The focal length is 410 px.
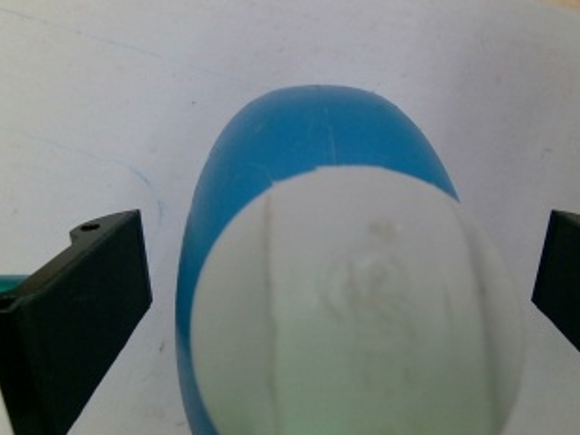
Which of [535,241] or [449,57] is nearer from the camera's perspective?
[535,241]

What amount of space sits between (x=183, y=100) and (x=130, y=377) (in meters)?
0.157

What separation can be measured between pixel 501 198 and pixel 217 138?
0.169 m

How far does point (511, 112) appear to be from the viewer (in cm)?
24.3

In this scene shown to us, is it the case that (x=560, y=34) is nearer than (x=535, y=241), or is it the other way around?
(x=535, y=241)

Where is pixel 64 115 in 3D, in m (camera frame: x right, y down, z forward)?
(-0.132, -0.060, 0.244)

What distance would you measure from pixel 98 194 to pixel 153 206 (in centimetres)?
3.2

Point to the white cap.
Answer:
(358, 309)

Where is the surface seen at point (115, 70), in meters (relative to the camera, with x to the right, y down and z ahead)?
(-0.105, -0.089, 0.249)

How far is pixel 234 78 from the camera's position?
24.8 cm

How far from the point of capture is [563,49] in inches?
9.88

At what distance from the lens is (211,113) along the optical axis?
0.244 meters

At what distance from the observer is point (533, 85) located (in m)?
0.246

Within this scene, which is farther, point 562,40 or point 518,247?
point 562,40

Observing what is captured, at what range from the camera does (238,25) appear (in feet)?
0.838

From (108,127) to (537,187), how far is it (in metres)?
0.254

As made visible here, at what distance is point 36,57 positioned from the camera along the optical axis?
25.1cm

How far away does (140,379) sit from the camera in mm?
216
